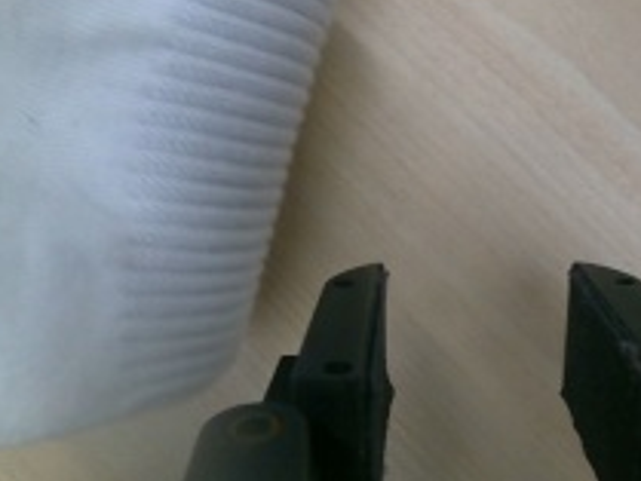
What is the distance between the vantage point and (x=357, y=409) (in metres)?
0.07

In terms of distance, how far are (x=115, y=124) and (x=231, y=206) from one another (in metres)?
0.02

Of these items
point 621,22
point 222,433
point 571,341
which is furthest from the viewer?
point 621,22

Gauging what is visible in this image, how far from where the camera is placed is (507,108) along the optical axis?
0.12 meters

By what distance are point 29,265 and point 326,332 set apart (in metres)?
0.04

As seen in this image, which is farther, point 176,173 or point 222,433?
point 176,173

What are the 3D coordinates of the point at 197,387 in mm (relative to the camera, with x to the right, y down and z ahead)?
(-20, 24, 112)

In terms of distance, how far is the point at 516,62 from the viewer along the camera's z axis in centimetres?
12.4

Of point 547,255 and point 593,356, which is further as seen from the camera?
point 547,255

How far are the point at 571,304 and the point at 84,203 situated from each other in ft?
0.23

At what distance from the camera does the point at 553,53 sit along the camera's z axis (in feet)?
0.40

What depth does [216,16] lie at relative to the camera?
0.10 metres

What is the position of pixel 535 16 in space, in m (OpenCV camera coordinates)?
(0.040, -0.042, 0.123)

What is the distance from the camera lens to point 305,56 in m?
0.11

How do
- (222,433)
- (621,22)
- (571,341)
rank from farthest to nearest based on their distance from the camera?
(621,22), (571,341), (222,433)

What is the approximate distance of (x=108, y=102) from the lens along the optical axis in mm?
98

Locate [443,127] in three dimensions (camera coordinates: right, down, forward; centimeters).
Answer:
(2.4, -2.2, 12.8)

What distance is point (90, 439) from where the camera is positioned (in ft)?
0.48

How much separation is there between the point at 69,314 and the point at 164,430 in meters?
0.05

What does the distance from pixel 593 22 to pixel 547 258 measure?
1.76 inches

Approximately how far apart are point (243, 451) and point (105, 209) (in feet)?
0.15

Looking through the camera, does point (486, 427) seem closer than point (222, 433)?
No

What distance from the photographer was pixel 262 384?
0.14 m
